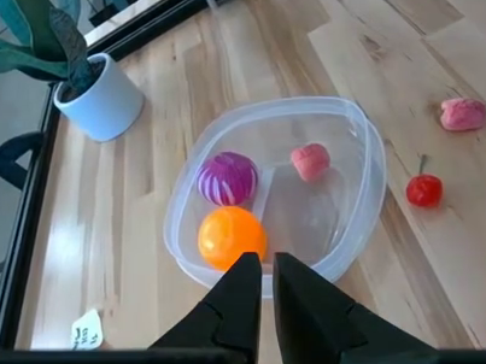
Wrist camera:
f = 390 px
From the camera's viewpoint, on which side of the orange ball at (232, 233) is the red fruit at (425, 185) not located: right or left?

Left

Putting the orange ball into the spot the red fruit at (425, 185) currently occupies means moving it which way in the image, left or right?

Right

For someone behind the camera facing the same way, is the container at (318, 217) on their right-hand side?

Yes

